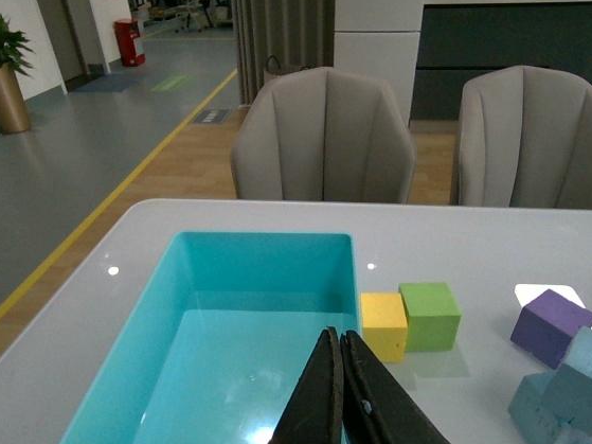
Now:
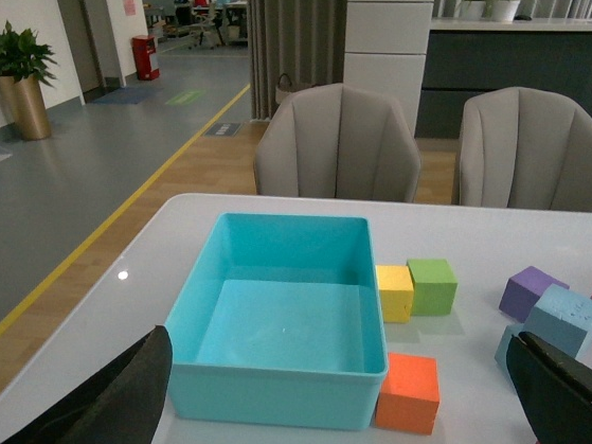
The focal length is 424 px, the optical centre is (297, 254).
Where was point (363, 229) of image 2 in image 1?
[346, 246]
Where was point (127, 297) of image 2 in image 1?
[69, 334]
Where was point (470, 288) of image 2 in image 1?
[475, 312]
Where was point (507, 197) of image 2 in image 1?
[511, 189]
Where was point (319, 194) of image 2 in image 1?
[303, 193]
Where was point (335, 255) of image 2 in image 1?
[314, 277]
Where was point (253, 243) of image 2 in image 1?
[218, 265]
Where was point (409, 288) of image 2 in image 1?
[402, 324]
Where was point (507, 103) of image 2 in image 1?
[511, 84]
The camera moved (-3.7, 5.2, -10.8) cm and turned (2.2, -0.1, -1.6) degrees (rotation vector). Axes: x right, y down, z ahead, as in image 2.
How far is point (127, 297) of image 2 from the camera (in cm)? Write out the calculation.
In image 1: (69, 334)
Lens distortion: small
Without the rotation = (69, 334) rotated by (-2.2, 0.1, 1.6) degrees = (66, 344)
Parallax in x = 66 - 127 = -61 px
Pixels from centre = 66 - 297 = -231 px
Depth = (focal length * move right - pixels from centre * move ahead) / parallax = (424 * (-3.7) - (-231) * (-10.8)) / (-61) = (-1568.8 - 2494.8) / (-61) = -4063.6 / (-61) = 66.6 cm
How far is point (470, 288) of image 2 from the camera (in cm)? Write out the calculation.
In image 1: (475, 312)
Lens distortion: small
Without the rotation = (475, 312) rotated by (-2.2, 0.1, 1.6) degrees = (475, 334)
Parallax in y = 334 - 288 = 46 px
Pixels from centre = 334 - 254 = 80 px
Depth = (focal length * move down - pixels from centre * move ahead) / parallax = (424 * 5.2 - 80 * (-10.8)) / 46 = (2204.8 - (-864)) / 46 = 3068.8 / 46 = 66.7 cm
